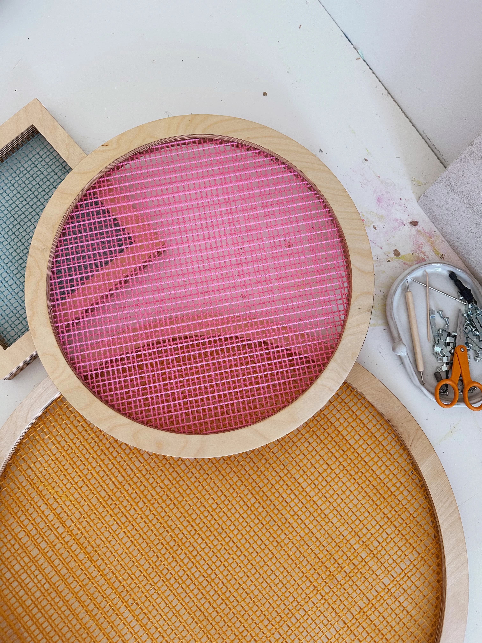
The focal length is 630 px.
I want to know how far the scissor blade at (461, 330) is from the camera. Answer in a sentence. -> The scissor blade at (461, 330) has a depth from the camera of 37.4 inches.
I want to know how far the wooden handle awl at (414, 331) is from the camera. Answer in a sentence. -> The wooden handle awl at (414, 331) has a depth from the camera of 37.2 inches.
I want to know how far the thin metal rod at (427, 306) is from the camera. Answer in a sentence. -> The thin metal rod at (427, 306) has a depth from the camera of 37.5 inches.
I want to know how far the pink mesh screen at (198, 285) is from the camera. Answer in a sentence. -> The pink mesh screen at (198, 285) has a depth from the camera of 31.9 inches.
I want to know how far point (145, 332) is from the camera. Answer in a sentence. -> Point (145, 332) has a depth from the camera of 32.2 inches.
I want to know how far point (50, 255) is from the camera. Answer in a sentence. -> Point (50, 255) has a depth from the camera of 31.6 inches.
